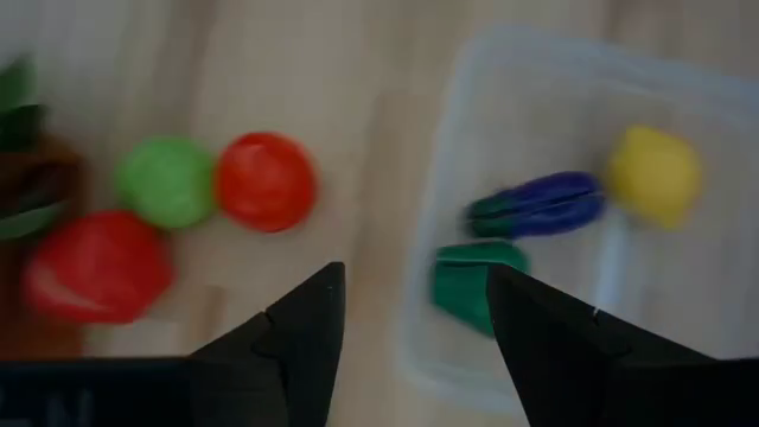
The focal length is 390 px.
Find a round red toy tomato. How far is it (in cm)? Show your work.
Location: (265, 172)
Opposite edges: (216, 182), (316, 182)
Size in the image = 316 - 216 = 100 px
Real size ≈ 5.0 cm
Distance from the camera = focal length · real size / size in the image = 390 · 5.0 / 100 = 19.5 cm
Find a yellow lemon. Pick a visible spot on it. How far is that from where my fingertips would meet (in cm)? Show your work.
Where the fingertips would meet: pixel (418, 285), depth ≈ 11.0 cm
Yellow lemon: pixel (655, 165), depth ≈ 20.0 cm
Forward = object depth - fingertip depth = 20.0 - 11.0 = 9.0 cm
Right of the fingertips ≈ 13.3 cm
Down from the fingertips ≈ -4.7 cm
Distance = √(forward² + right² + down²) = √(9.0² + 13.3² + (-4.7)²) = 16.7 cm
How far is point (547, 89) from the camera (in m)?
0.243
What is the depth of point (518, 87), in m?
0.242
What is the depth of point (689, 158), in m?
0.202
